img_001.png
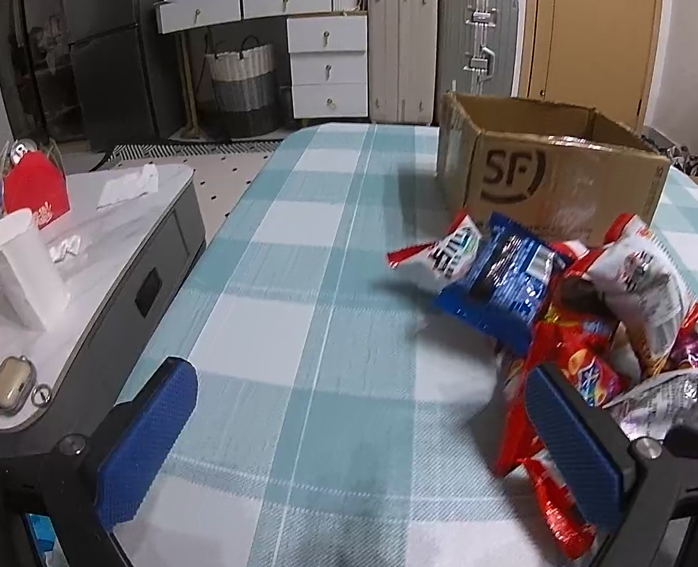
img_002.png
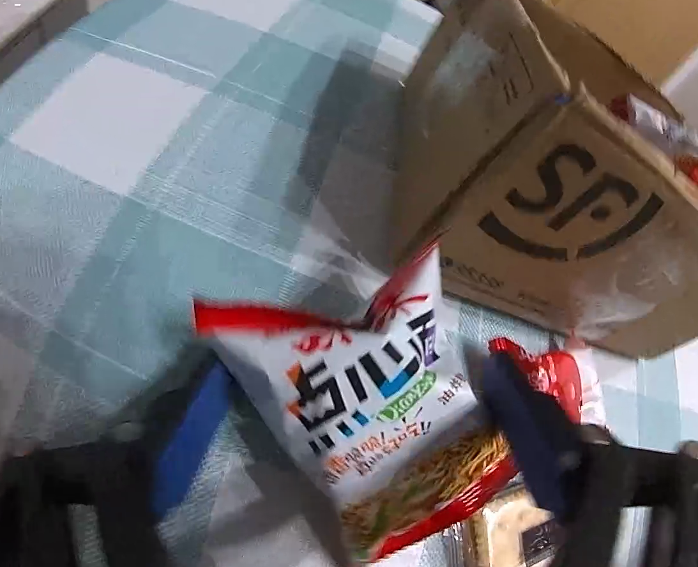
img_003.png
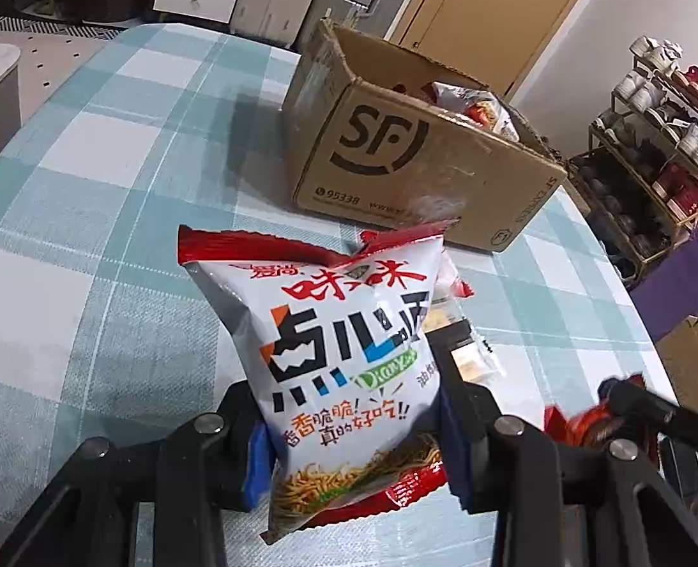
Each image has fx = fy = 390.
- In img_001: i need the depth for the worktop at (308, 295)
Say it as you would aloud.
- Thirty-six centimetres.
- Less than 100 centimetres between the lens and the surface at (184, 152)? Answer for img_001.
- No.
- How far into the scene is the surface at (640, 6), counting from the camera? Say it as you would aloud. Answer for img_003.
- One hundred sixty-eight centimetres.
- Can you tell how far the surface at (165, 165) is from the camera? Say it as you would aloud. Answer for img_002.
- Eighteen centimetres.
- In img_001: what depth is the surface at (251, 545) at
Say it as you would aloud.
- Nineteen centimetres.
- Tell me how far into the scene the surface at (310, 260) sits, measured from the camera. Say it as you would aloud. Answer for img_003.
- Eleven centimetres.
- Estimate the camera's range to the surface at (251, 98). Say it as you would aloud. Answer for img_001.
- Two hundred two centimetres.
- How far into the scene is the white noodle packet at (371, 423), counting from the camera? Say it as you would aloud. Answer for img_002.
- Eleven centimetres.
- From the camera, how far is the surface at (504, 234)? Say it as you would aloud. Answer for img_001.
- Twenty-nine centimetres.
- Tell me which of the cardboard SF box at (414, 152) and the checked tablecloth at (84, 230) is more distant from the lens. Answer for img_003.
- The cardboard SF box.
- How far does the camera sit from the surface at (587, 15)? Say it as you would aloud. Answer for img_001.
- One hundred ninety-eight centimetres.
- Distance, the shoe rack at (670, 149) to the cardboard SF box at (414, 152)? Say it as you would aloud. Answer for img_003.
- Two hundred eight centimetres.
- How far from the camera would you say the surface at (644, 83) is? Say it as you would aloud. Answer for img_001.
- Two hundred twenty-three centimetres.
